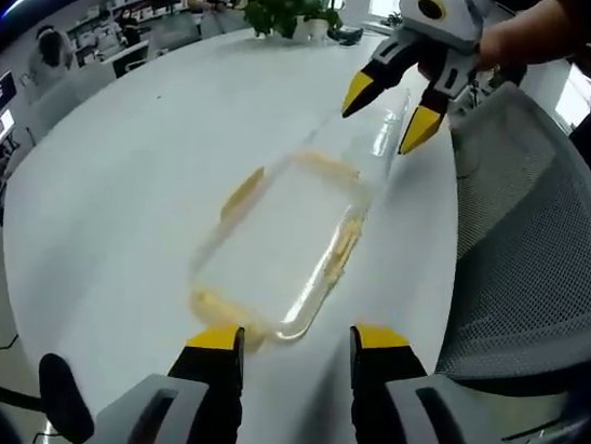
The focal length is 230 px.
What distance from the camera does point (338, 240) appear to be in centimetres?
19.7

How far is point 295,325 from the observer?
0.156 metres

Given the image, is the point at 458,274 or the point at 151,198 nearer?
the point at 458,274

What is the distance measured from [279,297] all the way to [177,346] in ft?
0.300

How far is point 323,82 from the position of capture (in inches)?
16.10

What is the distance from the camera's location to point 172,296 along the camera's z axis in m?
0.163

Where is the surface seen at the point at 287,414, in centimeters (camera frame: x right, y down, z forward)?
(-0.8, 13.2, 11.6)

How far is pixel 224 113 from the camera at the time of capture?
0.325 meters

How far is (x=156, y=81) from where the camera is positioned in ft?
1.584

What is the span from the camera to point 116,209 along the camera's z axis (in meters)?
0.215

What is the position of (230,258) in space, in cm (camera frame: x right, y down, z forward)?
(-5.4, 3.1, 18.6)

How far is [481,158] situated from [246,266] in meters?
0.369

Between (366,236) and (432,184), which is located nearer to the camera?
(366,236)

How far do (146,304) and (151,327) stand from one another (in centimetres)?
2.2

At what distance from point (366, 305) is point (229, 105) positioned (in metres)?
0.358

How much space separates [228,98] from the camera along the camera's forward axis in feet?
1.179

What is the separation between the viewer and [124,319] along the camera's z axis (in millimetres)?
147

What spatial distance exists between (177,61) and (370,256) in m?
0.914

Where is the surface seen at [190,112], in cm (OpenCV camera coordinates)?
(-18.3, -18.6, 33.4)

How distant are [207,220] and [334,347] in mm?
155

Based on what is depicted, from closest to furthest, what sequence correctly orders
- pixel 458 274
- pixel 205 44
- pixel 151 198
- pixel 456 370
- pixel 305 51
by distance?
pixel 456 370, pixel 458 274, pixel 151 198, pixel 305 51, pixel 205 44

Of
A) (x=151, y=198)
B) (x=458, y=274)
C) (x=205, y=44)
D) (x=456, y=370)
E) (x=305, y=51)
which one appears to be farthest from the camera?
(x=205, y=44)

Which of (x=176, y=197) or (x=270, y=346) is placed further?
(x=176, y=197)
